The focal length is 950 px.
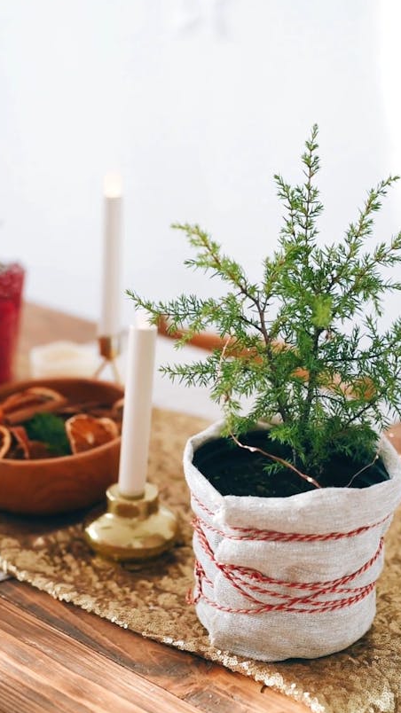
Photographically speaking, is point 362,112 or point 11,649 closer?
point 11,649

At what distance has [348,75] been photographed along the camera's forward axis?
1572 millimetres

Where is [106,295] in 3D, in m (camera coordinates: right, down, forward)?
(-0.10, -0.07, 1.05)

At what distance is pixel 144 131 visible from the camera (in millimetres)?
2020

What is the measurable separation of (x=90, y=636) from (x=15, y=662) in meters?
0.07

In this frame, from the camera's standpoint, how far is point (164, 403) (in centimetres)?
128

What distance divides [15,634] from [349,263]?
40cm

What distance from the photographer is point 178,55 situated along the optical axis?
1.89 meters

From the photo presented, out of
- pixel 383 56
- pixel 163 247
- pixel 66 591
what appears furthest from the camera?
pixel 163 247

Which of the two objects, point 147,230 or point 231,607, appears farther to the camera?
point 147,230

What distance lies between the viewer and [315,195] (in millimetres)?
688

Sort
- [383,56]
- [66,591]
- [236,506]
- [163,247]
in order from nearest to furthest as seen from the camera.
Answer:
[236,506] → [66,591] → [383,56] → [163,247]

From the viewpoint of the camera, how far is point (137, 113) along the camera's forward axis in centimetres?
202

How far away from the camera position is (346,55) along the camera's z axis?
1564 mm

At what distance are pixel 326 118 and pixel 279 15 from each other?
0.21 metres

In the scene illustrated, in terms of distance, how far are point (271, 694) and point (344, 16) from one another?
1.18 metres

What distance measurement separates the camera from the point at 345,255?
2.31 feet

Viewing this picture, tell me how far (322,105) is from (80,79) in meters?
0.69

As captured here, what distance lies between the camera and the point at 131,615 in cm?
79

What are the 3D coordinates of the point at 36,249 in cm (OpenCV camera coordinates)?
(-41, -27, 240)

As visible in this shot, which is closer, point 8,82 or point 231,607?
point 231,607

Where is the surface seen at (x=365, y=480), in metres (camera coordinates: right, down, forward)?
(0.13, 0.10, 0.75)

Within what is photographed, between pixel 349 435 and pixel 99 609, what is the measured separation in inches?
10.2
